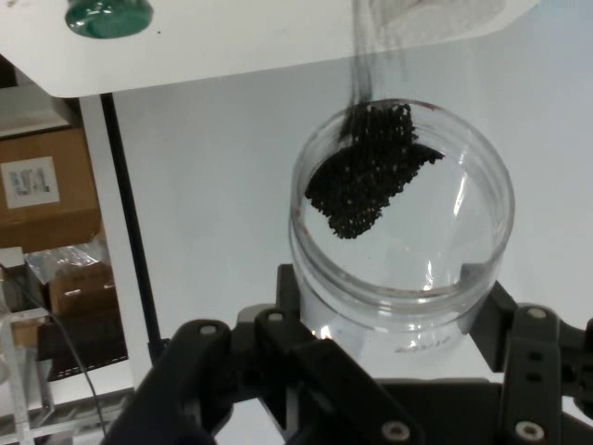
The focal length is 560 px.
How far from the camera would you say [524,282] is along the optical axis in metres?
1.019

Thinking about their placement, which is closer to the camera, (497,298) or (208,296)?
(497,298)

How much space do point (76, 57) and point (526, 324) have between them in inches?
20.87

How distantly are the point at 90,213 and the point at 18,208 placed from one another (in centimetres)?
13.4

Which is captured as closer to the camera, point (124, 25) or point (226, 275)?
point (124, 25)

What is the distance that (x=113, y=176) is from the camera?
3.225ft

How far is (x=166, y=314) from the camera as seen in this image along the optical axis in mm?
1033

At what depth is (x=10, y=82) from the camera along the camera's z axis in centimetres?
102.5

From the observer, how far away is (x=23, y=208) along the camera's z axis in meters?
1.125

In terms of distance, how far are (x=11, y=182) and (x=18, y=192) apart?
2.6cm

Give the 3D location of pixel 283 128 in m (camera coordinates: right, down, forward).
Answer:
(-0.023, -0.167, 1.002)

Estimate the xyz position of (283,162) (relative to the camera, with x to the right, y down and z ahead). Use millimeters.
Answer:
(-25, -106, 1006)

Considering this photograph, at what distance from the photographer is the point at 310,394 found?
111mm

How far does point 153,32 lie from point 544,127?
73.3 centimetres

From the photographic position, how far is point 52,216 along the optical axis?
1128mm

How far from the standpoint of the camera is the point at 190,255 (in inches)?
40.30

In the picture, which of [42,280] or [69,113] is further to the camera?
[42,280]

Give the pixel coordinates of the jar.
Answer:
(435, 250)
